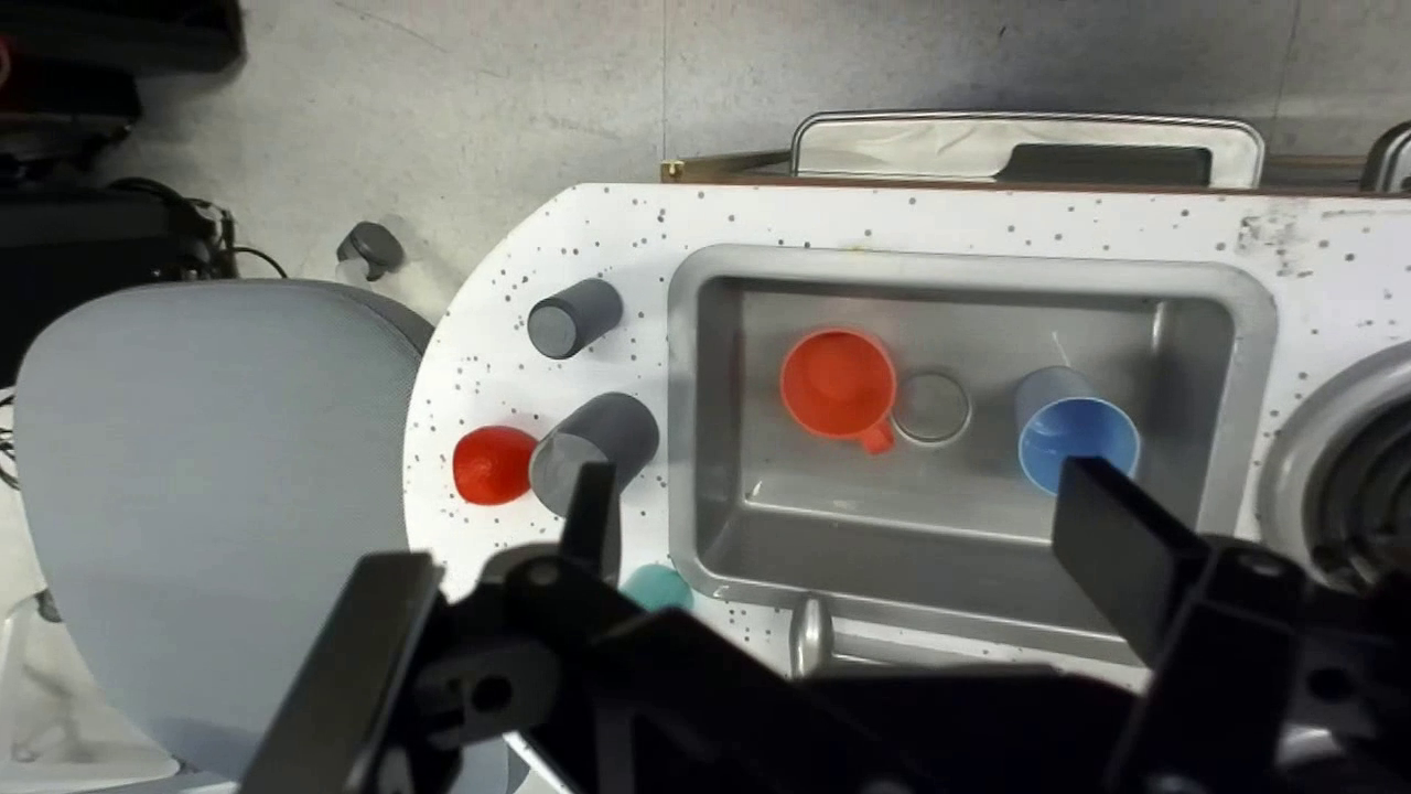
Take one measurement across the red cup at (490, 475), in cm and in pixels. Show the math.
Real size ~ 4.2 cm
Endpoints: (486, 504), (498, 425)
Size in pixels = sqrt((498 - 486)**2 + (504 - 425)**2) = 80 px
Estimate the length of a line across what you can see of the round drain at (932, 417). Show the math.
Real size ~ 4.0 cm
Endpoints: (932, 372), (932, 443)
Size in pixels = 443 - 372 = 71 px
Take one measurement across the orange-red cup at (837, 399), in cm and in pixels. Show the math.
Real size ~ 6.2 cm
Endpoints: (835, 438), (842, 329)
Size in pixels = sqrt((842 - 835)**2 + (438 - 329)**2) = 109 px
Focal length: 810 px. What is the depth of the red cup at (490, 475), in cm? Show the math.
Distance = focal length * real size / size in pixels = 810 * 4.2 / 80 = 42.5 cm
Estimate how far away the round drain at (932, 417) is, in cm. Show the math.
Distance = focal length * real size / size in pixels = 810 * 4.0 / 71 = 45.6 cm
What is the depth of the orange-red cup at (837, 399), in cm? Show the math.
Distance = focal length * real size / size in pixels = 810 * 6.2 / 109 = 46.1 cm
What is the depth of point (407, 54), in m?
1.093
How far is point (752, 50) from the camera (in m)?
0.947
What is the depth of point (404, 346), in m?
0.598
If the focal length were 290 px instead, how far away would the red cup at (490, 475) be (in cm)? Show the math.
Distance = focal length * real size / size in pixels = 290 * 4.2 / 80 = 15.2 cm
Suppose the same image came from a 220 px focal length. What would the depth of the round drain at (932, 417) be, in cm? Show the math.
Distance = focal length * real size / size in pixels = 220 * 4.0 / 71 = 12.4 cm
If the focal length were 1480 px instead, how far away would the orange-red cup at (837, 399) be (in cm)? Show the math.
Distance = focal length * real size / size in pixels = 1480 * 6.2 / 109 = 84.2 cm
